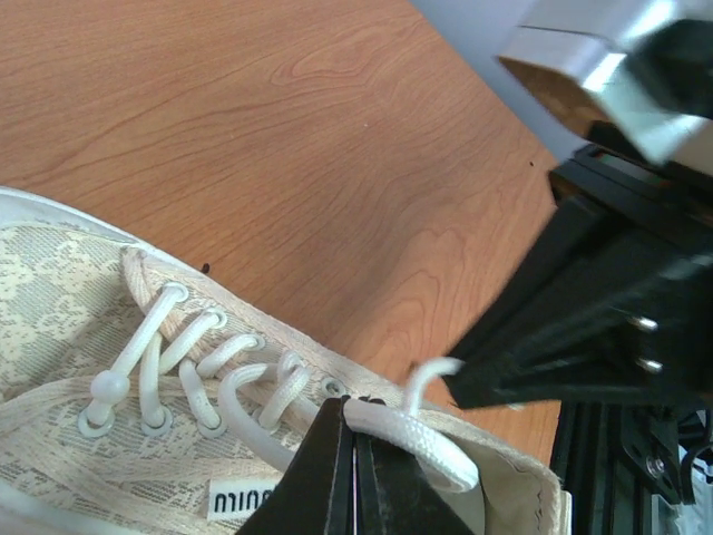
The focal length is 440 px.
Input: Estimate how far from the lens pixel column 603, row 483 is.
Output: 0.30 m
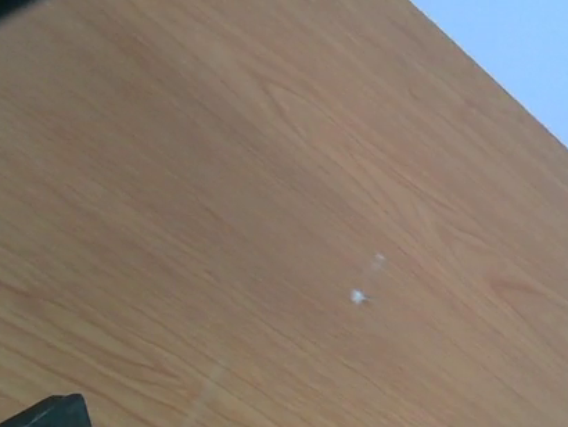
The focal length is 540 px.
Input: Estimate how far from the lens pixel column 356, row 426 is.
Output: 0.26 m
